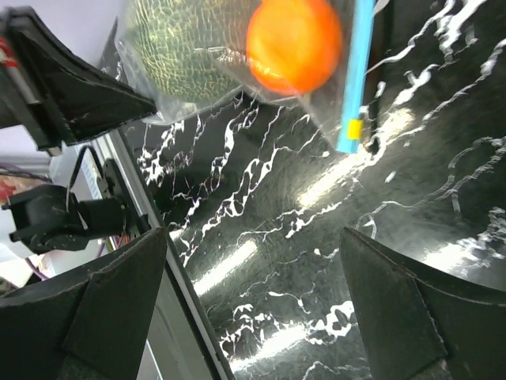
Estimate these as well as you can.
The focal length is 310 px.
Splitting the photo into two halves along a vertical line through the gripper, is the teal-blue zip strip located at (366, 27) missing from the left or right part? Left
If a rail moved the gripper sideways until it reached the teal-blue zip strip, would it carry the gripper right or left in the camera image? Right
